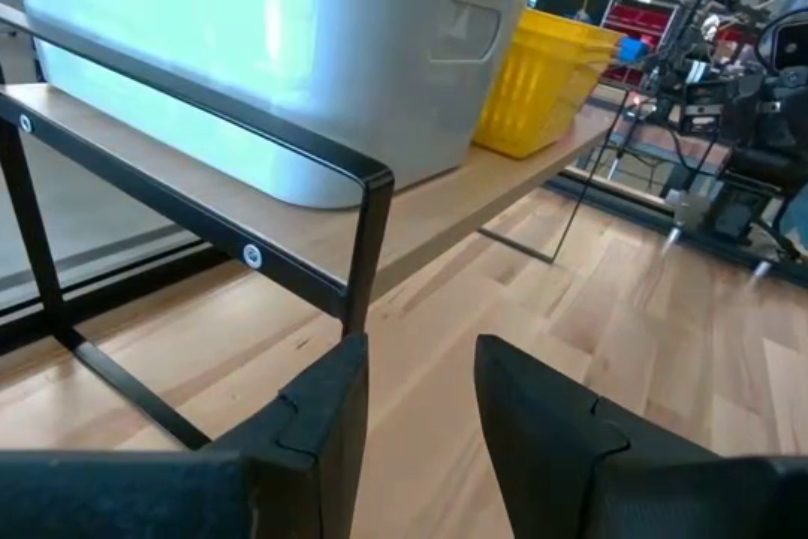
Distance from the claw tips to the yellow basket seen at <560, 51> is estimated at 19 cm.
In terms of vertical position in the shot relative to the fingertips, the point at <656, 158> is further up.
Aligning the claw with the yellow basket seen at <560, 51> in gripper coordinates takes 7 cm to the right and 8 cm up.
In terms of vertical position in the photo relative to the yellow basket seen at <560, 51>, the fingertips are further down.
